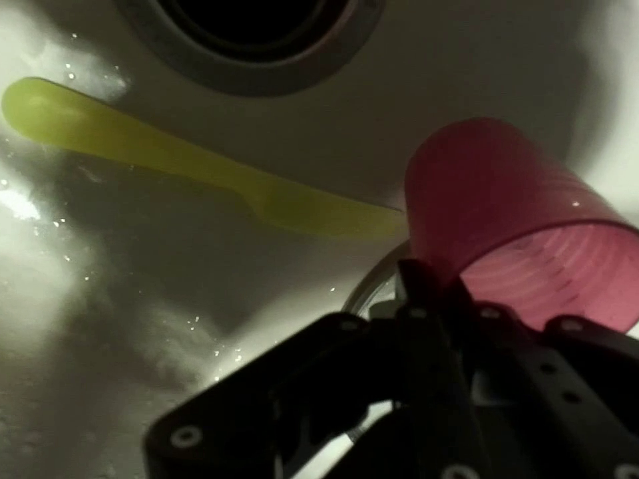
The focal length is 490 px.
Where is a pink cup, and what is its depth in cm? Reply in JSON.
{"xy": [484, 179], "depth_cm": 15.0}
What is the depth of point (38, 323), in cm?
20.0
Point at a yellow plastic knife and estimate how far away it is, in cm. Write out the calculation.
Pixel: (172, 154)
Edge pixels: (2, 96), (386, 238)
Size in the image = √((386 − 2)² + (238 − 96)²) = 409 px
Real size ≈ 17.0 cm
Depth = focal length × real size / size in the image = 490 × 17.0 / 409 = 20.4 cm
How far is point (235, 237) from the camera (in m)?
0.225
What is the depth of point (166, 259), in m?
0.220
